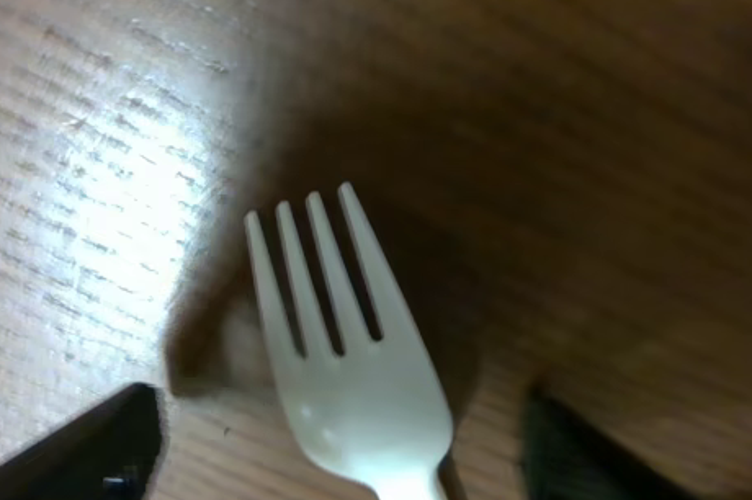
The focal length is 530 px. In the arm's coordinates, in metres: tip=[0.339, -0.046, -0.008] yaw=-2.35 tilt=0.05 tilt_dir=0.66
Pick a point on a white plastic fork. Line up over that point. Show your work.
White plastic fork: pixel (362, 397)
Going straight down, the gripper lands at: (335, 429)
Offset right in the picture ≈ 0.004 m
Offset up in the picture ≈ 0.010 m
Picture right, in the arm's axes = (cos(yaw), sin(yaw)) = (cos(-2.35), sin(-2.35)) = (-0.703, -0.711)
Picture up, in the arm's axes = (-sin(yaw), cos(yaw)) = (0.711, -0.703)
Move = offset right × picture right + offset up × picture up = 0.004 × (-0.703, -0.711) + 0.010 × (0.711, -0.703) = (0.004, -0.010) m
Goal = tip + move = (0.339, -0.046) + (0.004, -0.010) = (0.343, -0.056) m
Distance to move = √(0.004² + (-0.010)²) = 0.011 m
Lined up already (within 0.02 m)? 0.011 < 0.02, so yes
